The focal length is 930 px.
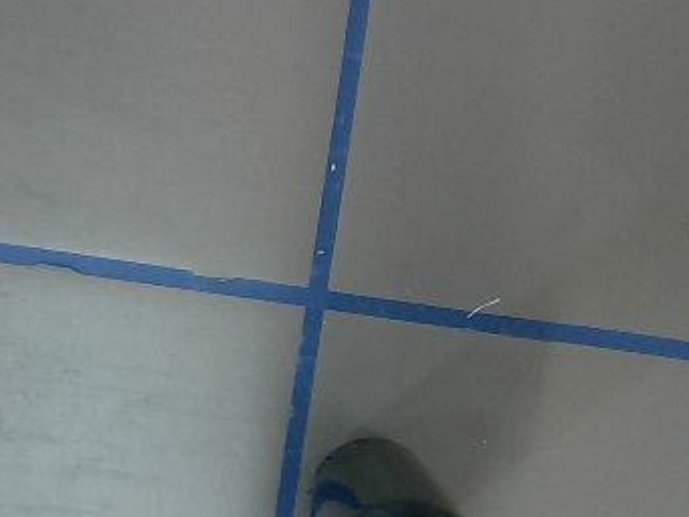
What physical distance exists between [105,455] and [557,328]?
0.818 feet

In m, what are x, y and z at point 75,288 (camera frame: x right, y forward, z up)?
(-0.140, 0.478, -0.016)

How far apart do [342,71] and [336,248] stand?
0.090 meters

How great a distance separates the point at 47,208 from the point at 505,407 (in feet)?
0.861

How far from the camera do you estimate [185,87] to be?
0.480m

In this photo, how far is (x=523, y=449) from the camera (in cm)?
49.9

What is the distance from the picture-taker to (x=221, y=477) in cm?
48.7

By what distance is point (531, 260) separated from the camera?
1.631 feet

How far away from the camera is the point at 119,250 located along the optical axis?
47.9cm

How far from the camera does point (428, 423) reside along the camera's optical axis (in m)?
0.495

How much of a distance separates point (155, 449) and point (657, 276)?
28.2cm

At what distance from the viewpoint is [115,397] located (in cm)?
48.1

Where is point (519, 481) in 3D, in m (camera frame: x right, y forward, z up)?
(0.095, 0.500, -0.121)

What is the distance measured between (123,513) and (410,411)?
0.536 feet

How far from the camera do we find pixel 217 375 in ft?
1.592

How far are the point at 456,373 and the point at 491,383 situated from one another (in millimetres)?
19

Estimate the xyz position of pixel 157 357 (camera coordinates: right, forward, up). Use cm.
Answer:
(-9.8, 48.2, -5.2)

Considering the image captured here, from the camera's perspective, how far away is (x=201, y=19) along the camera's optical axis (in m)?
0.480
